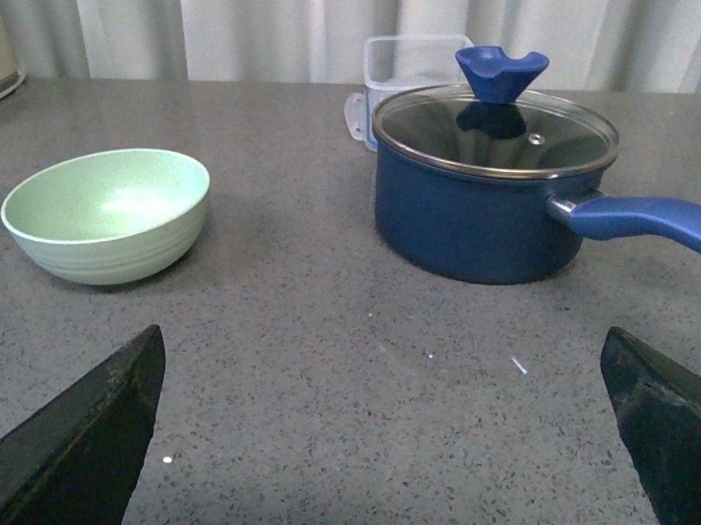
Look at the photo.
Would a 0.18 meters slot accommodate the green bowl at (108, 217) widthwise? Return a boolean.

true

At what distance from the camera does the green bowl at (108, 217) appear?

42.0 centimeters

